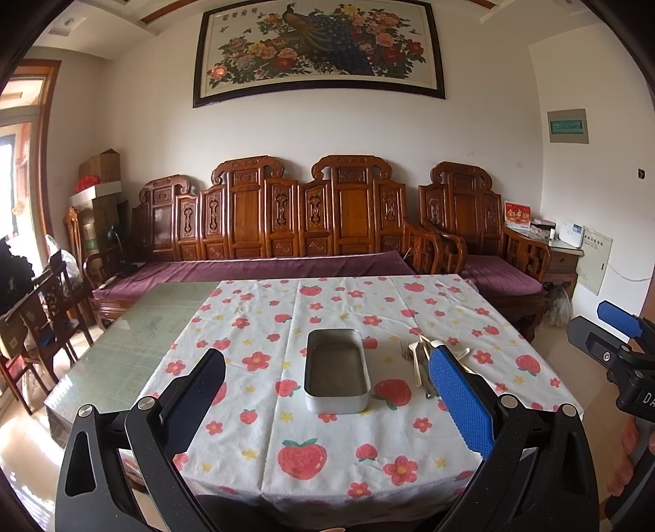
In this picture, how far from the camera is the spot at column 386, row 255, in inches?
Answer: The spot at column 386, row 255 sits about 61.9 in away.
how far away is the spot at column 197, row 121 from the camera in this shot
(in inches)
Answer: Approximately 55.2 in.
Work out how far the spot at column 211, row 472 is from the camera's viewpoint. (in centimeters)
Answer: Maybe 28.9 cm.
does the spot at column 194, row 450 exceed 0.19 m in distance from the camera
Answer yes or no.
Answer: Yes
